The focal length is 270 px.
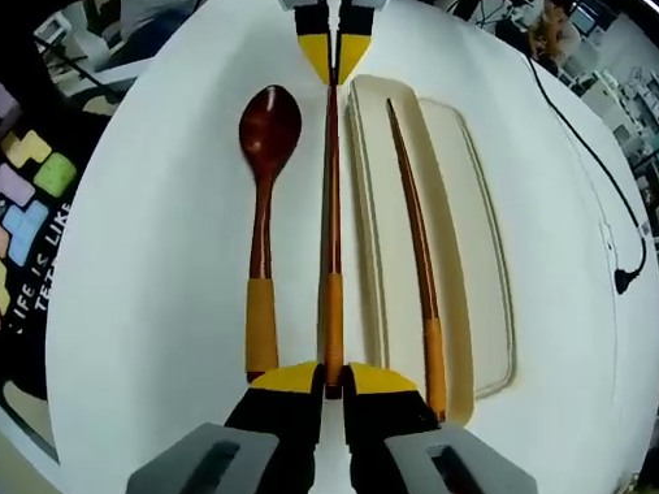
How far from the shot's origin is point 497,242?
0.181m

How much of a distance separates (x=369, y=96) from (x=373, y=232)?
0.119 m

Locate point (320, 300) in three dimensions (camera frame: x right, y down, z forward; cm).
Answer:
(-0.5, 2.9, 14.4)

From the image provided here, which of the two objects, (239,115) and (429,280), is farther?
(239,115)

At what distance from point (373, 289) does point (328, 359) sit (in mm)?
45

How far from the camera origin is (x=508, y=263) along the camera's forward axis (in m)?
0.178

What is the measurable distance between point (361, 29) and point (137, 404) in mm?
270

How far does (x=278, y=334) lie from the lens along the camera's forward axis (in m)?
0.135

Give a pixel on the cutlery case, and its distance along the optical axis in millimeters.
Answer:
(484, 260), 174 millimeters

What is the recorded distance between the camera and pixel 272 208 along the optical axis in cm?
15.5

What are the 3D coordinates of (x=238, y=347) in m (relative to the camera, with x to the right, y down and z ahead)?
(-0.046, 0.051, 0.128)

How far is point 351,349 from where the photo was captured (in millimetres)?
139

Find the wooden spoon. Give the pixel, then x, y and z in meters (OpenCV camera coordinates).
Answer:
(264, 208), at (-0.036, -0.021, 0.146)

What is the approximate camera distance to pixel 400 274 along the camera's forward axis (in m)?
0.155

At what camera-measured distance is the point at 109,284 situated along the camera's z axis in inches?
4.76

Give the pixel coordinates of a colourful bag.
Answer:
[3,208]

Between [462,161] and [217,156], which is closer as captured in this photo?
[217,156]

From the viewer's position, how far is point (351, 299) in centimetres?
14.8

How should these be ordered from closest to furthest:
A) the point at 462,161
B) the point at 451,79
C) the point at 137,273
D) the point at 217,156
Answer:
the point at 137,273 → the point at 217,156 → the point at 462,161 → the point at 451,79

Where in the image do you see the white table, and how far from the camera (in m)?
(156, 319), 0.123 m

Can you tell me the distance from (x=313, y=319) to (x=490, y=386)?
130mm
